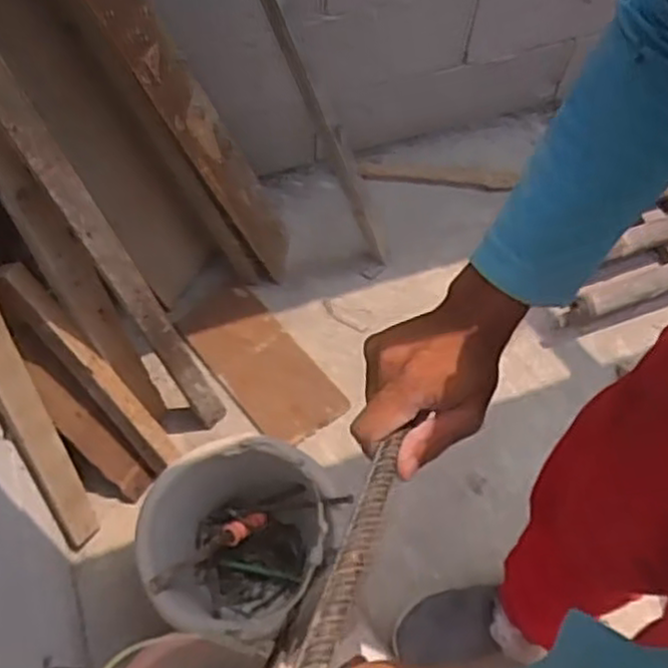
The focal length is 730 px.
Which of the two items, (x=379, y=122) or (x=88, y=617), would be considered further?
(x=379, y=122)

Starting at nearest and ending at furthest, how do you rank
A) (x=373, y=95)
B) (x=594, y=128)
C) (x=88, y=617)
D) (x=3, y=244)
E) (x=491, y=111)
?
(x=594, y=128) → (x=3, y=244) → (x=88, y=617) → (x=373, y=95) → (x=491, y=111)

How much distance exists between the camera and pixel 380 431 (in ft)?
1.530

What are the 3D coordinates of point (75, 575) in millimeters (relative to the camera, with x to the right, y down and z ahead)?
(-409, 375, 1215)

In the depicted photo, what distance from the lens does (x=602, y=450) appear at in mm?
734

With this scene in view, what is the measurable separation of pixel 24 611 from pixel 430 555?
641 millimetres

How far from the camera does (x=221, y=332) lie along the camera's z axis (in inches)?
54.81

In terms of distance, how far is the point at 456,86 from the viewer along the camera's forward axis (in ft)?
4.781

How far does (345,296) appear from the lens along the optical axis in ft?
4.794

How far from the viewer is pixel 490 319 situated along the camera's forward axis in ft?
1.644

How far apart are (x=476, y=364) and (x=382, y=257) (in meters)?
1.011

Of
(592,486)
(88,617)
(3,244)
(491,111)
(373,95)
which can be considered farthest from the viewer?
(491,111)

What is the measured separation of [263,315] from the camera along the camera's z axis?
1420mm

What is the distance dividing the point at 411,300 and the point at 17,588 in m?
0.859

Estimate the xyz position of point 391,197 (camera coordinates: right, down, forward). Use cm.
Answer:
(12.5, -29.7, 153.3)

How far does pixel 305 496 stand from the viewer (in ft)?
3.802

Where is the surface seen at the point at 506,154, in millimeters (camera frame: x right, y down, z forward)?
(394, -411, 1615)

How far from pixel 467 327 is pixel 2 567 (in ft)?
2.329

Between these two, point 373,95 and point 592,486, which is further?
point 373,95

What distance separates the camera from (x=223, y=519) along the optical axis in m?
1.244

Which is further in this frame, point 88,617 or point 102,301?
point 88,617

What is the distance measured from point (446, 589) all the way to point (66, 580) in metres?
0.603

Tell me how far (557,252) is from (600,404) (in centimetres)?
29.9
